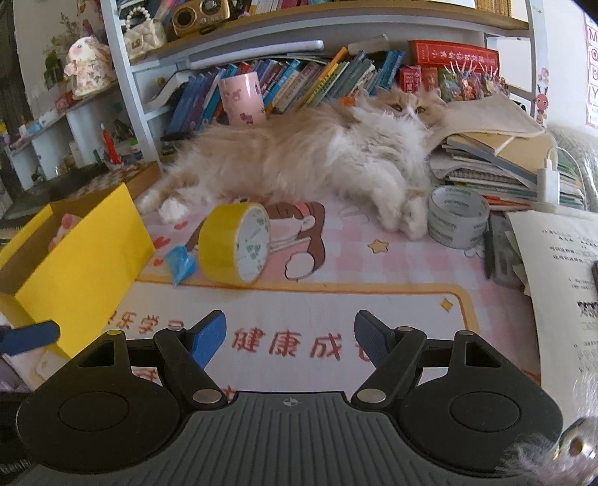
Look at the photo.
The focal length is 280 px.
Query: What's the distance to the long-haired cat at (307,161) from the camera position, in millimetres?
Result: 380 millimeters
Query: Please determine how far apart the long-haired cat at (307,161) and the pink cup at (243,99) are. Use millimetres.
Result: 253 millimeters
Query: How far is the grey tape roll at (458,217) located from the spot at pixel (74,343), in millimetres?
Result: 446 millimeters
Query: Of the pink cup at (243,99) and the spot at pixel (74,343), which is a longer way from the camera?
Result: the pink cup at (243,99)
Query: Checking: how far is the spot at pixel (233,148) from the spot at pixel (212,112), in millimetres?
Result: 295 millimeters
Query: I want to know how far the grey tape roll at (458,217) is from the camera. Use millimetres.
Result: 268 millimeters
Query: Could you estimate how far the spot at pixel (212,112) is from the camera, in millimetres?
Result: 619 millimeters
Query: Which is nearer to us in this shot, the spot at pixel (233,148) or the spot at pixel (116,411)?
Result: the spot at pixel (116,411)
